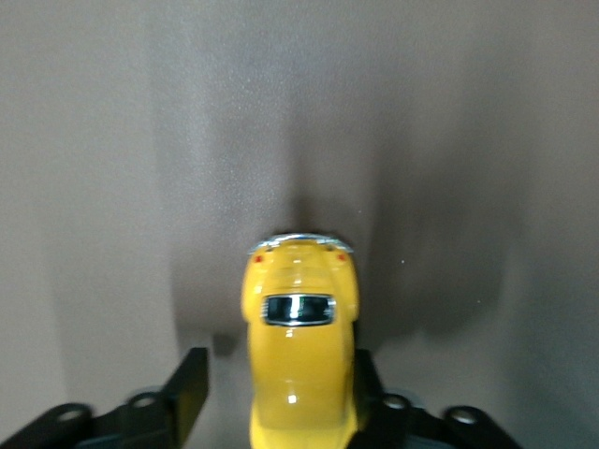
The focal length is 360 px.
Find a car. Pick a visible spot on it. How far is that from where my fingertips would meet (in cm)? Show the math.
Where the fingertips would meet: at (279, 365), depth: about 16.4 cm
Car: at (300, 308), depth: about 12.4 cm
Ahead = object depth - fingertip depth = 12.4 - 16.4 = -4.0 cm
Right of the fingertips: about 1.0 cm
Down from the fingertips: about -3.5 cm
Total distance = sqrt(ahead^2 + right^2 + down^2) = sqrt((-4.0)^2 + 1.0^2 + (-3.5)^2) = 5.4 cm
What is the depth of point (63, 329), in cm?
16.6
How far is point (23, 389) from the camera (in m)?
0.174
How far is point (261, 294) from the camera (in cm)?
12.8
